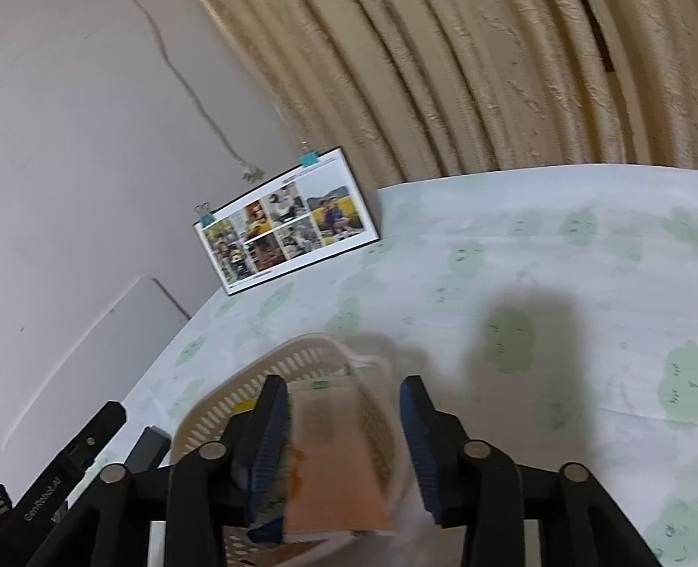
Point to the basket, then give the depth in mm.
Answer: (231,392), 260 mm
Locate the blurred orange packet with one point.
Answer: (337,471)
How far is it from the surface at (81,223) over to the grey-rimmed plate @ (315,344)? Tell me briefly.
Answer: No grey-rimmed plate in view, so I can't say.
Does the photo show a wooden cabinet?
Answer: no
